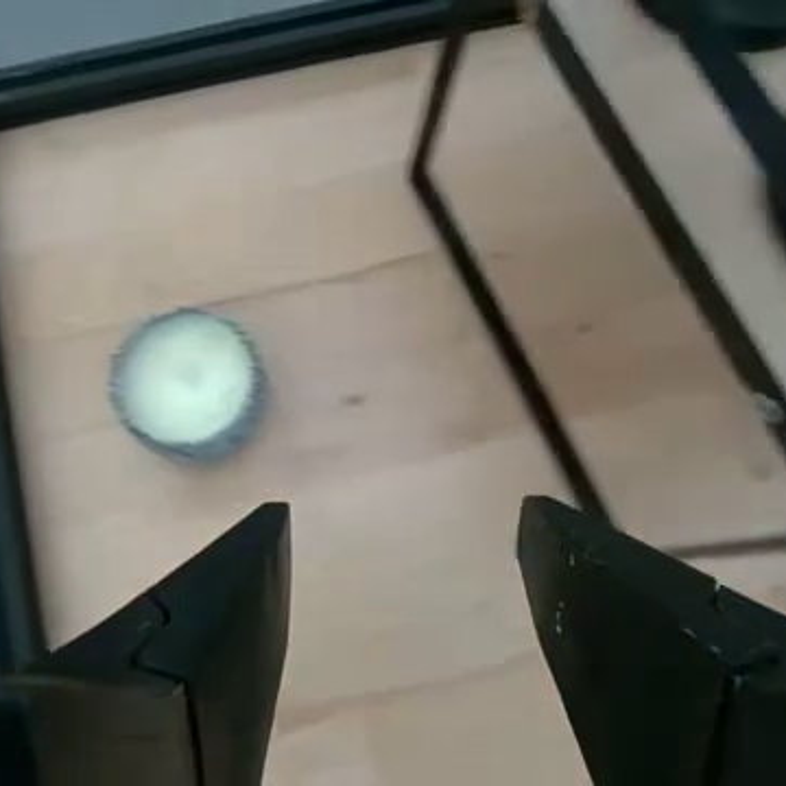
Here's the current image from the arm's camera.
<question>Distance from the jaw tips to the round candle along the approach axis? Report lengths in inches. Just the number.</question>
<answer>7.1</answer>
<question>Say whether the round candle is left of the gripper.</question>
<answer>Yes.</answer>
